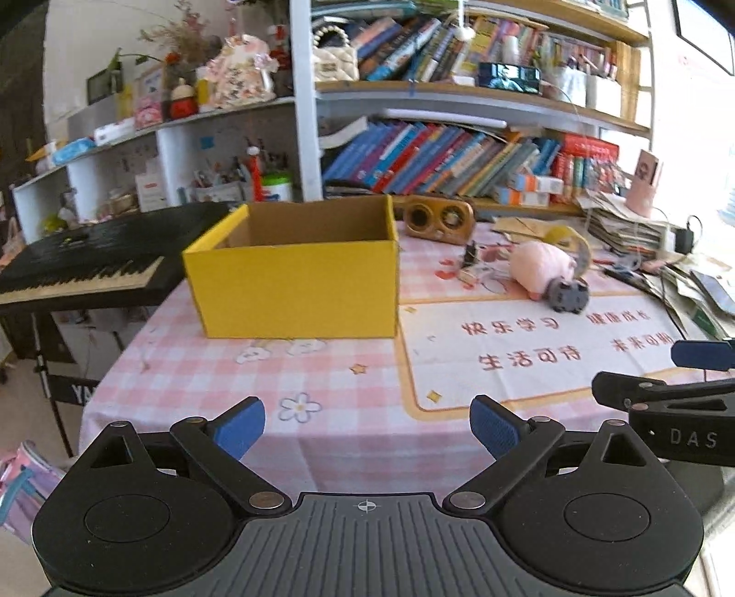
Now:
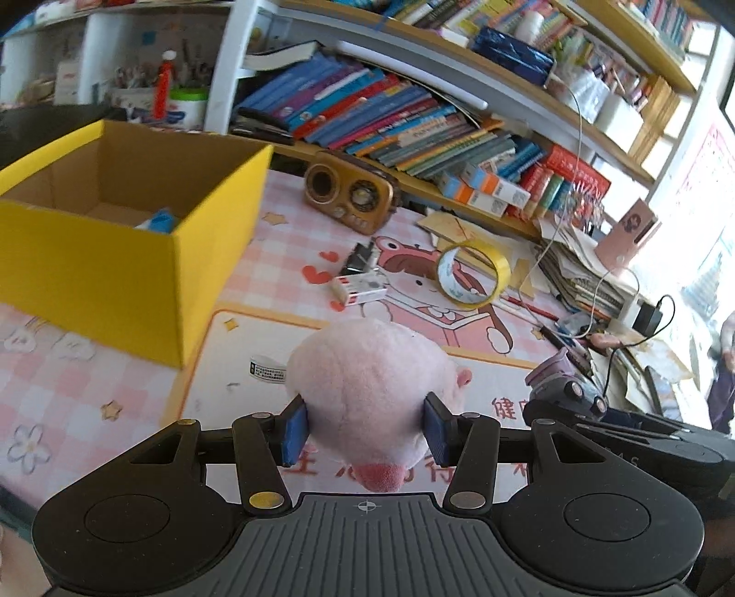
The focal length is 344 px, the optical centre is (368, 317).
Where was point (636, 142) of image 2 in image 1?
[623, 104]
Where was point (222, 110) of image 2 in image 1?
[315, 185]
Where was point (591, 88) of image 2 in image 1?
[572, 80]
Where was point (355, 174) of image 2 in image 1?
[441, 203]
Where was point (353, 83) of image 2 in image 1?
[405, 139]
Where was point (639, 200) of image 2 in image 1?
[641, 151]
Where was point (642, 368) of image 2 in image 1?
[687, 273]
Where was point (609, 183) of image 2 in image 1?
[617, 146]
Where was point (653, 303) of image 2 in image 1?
[683, 226]
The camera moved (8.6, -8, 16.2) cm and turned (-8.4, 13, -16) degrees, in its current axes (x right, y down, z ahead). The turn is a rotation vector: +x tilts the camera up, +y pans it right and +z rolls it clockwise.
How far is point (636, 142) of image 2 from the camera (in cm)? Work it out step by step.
In image 1: (623, 104)
Lens distortion: too large to triangulate
Estimated depth: about 54.9 cm
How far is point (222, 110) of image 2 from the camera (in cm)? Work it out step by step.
In image 1: (315, 185)
Lens distortion: too large to triangulate
Estimated depth: about 49.2 cm
